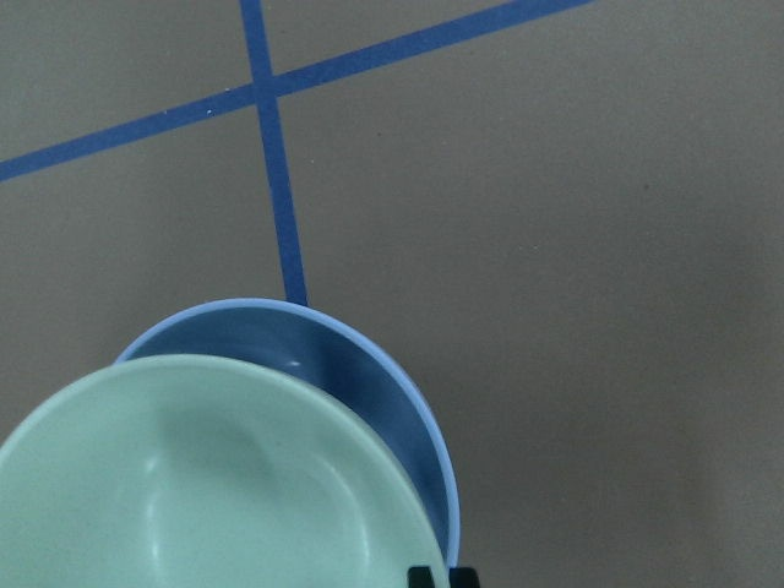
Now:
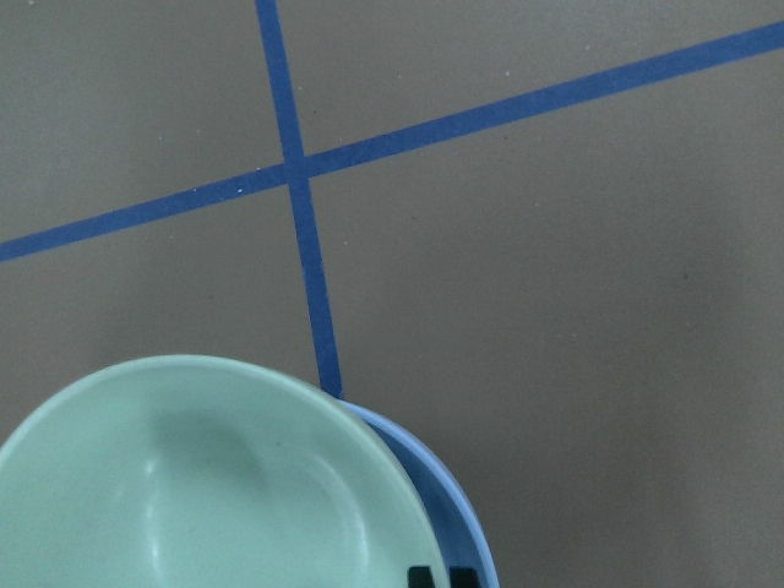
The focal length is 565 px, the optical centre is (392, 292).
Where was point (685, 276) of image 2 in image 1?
[648, 187]
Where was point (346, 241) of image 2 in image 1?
[313, 160]
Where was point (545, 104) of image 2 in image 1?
[512, 18]
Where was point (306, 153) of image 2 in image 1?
[275, 73]
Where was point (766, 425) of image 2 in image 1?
[724, 335]
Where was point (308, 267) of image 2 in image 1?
[275, 187]
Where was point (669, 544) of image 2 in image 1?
[626, 453]
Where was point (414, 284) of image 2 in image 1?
[380, 202]
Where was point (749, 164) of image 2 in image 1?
[714, 74]
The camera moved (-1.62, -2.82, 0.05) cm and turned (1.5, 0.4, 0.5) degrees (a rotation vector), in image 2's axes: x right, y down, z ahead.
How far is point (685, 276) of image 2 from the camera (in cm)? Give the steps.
In image 1: (648, 187)
Lens distortion: small
With the camera's turn undone = (648, 187) rotated by (-1.5, -0.4, -0.5) degrees = (641, 200)
Disparity in y = 200 - 276 = -76 px
Pixels from centre = 200 - 292 = -92 px
Depth = (focal length · move down - pixels from centre · move ahead) / disparity = (565 · (-2.82) - (-92) · 0.05) / (-76) = (-1593.3 - (-4.6)) / (-76) = -1588.7 / (-76) = 20.9 cm
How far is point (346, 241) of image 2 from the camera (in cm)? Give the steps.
In image 1: (313, 160)
Lens distortion: small
With the camera's turn undone = (313, 160) rotated by (-1.5, -0.4, -0.5) degrees = (308, 176)
Disparity in y = 176 - 241 = -65 px
Pixels from centre = 176 - 292 = -116 px
Depth = (focal length · move down - pixels from centre · move ahead) / disparity = (565 · (-2.82) - (-116) · 0.05) / (-65) = (-1593.3 - (-5.8)) / (-65) = -1587.5 / (-65) = 24.4 cm
